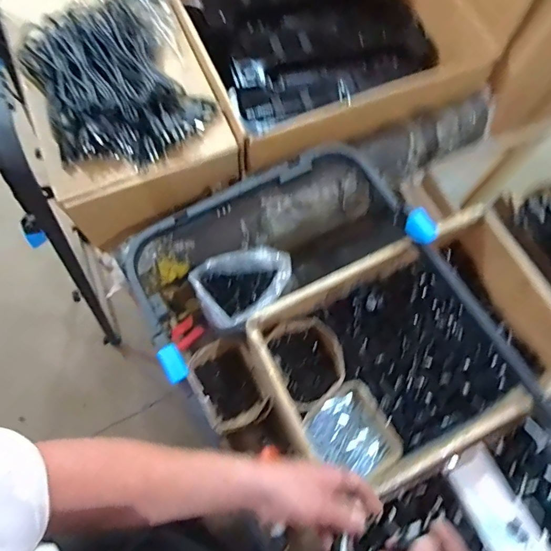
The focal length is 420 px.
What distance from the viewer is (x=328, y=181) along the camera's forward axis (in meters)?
0.81

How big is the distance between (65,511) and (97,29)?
83.2 centimetres

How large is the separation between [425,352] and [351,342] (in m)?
0.15

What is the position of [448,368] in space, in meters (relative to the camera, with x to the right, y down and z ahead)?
(0.351, 0.189, 0.851)

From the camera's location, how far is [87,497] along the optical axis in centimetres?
43.1

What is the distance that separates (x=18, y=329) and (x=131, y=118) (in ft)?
4.14

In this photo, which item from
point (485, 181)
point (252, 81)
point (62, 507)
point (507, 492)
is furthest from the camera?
point (485, 181)

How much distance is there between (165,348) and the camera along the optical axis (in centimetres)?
64.2

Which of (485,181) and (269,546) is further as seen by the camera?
(485,181)

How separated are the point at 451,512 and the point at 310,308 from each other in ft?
1.43

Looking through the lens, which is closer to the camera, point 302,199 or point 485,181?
point 302,199

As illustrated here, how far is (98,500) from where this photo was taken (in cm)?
43.4

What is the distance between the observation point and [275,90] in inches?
38.18

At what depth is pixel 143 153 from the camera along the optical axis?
2.606 ft

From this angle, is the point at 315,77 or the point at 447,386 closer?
the point at 447,386

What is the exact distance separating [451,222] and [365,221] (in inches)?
9.77

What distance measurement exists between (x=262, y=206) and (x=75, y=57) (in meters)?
0.46

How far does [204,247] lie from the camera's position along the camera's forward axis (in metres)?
0.80

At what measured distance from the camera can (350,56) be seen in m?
1.01

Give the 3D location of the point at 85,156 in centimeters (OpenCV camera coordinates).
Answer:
(-34.3, -21.5, 76.1)

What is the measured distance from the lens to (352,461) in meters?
0.79

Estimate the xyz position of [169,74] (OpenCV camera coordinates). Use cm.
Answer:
(-21.6, -40.9, 85.6)

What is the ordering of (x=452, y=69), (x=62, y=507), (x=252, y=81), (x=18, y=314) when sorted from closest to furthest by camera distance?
(x=62, y=507)
(x=452, y=69)
(x=252, y=81)
(x=18, y=314)
